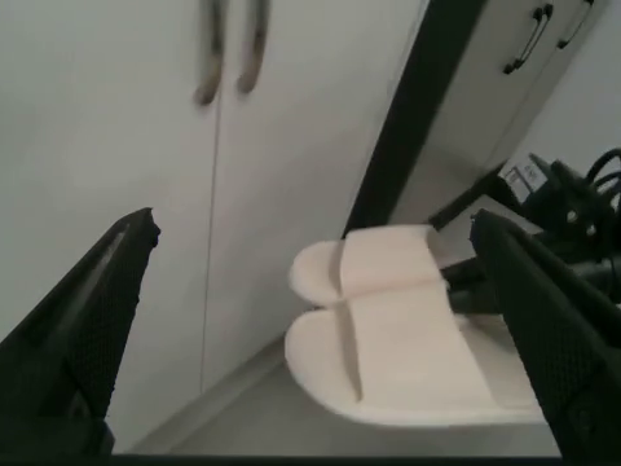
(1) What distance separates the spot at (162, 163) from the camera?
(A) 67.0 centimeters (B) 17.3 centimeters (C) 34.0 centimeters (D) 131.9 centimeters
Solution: C
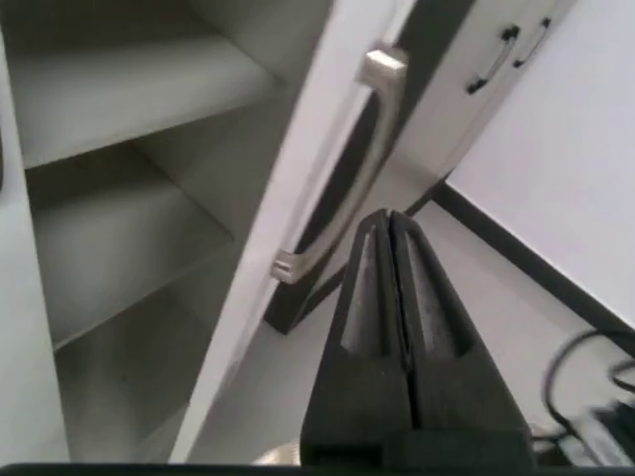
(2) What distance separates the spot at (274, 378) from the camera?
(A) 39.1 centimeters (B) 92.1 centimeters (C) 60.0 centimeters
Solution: B
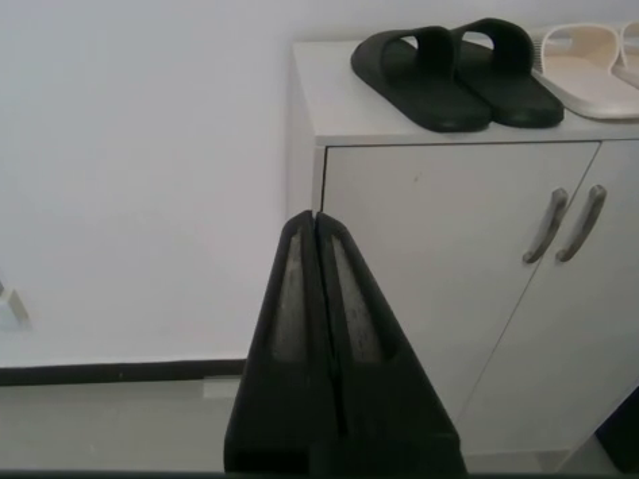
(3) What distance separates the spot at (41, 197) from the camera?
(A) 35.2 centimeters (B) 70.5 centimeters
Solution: B
